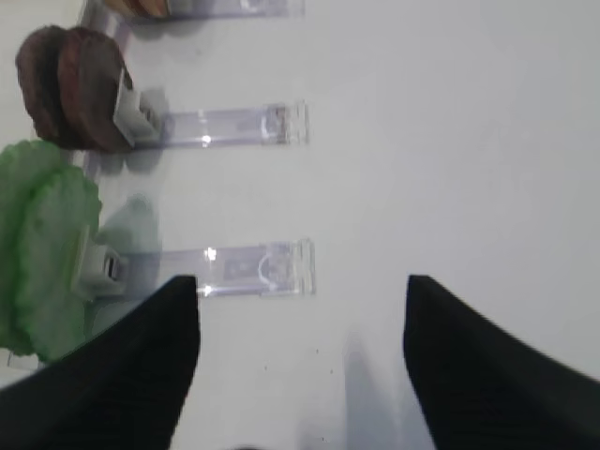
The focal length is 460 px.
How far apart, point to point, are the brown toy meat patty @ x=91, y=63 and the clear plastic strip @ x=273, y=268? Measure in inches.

around 7.1 inches

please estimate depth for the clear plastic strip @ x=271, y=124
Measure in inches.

around 14.7 inches

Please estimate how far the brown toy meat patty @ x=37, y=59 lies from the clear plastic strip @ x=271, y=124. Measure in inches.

around 6.5 inches

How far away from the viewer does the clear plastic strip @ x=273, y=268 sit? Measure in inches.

around 12.4 inches

